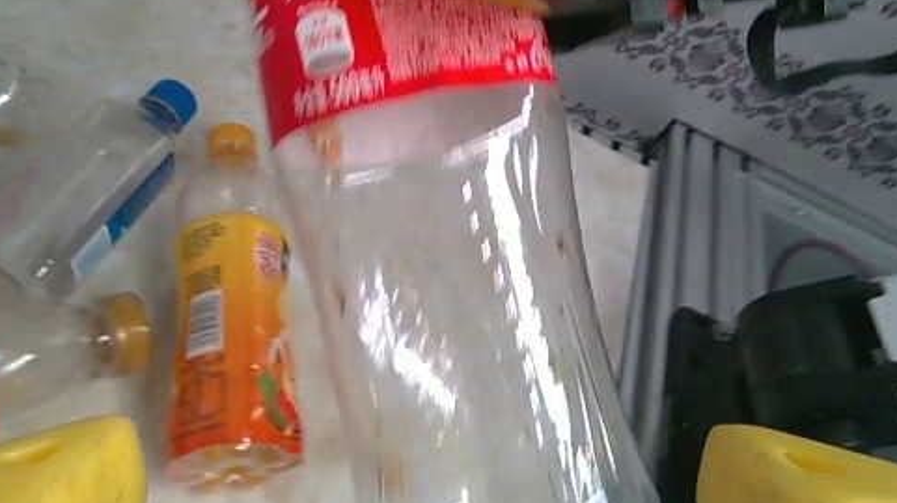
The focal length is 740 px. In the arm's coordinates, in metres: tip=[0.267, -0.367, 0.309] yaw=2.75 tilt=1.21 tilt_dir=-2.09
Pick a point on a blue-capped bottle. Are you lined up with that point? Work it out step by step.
Blue-capped bottle: at (94, 203)
Spot straight below the gripper: below the picture
Offset right in the picture ≈ -0.098 m
Offset up in the picture ≈ 0.214 m
Picture right, in the arm's axes = (cos(yaw), sin(yaw)) = (cos(2.75), sin(2.75)) = (-0.924, 0.382)
Picture up, in the arm's axes = (-sin(yaw), cos(yaw)) = (-0.382, -0.924)
Move = offset right × picture right + offset up × picture up = -0.098 × (-0.924, 0.382) + 0.214 × (-0.382, -0.924) = (0.009, -0.235) m
Goal = tip + move = (0.267, -0.367) + (0.009, -0.235) = (0.276, -0.602) m
Length of the move = √(0.009² + (-0.235)²) = 0.235 m
Lined up (within 0.02 m)? 0.235 ≥ 0.02, so no
